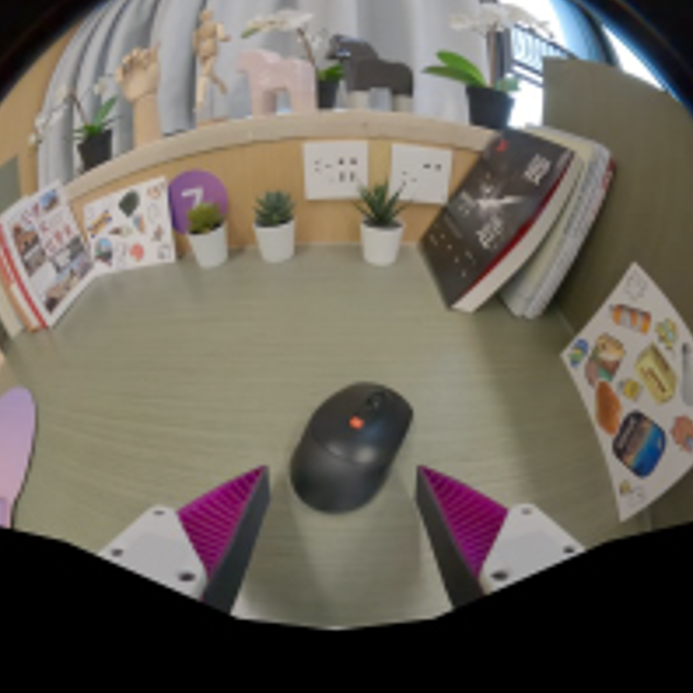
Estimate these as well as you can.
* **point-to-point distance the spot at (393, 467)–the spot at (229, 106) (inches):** 33.3
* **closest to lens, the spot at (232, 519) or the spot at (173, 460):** spot at (232, 519)
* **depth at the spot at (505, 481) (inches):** 7.7
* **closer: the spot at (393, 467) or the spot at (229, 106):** spot at (393, 467)
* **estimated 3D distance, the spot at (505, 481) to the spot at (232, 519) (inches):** 7.7
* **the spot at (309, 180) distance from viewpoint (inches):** 15.1
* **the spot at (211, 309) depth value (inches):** 13.5
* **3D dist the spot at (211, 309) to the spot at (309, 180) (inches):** 8.8
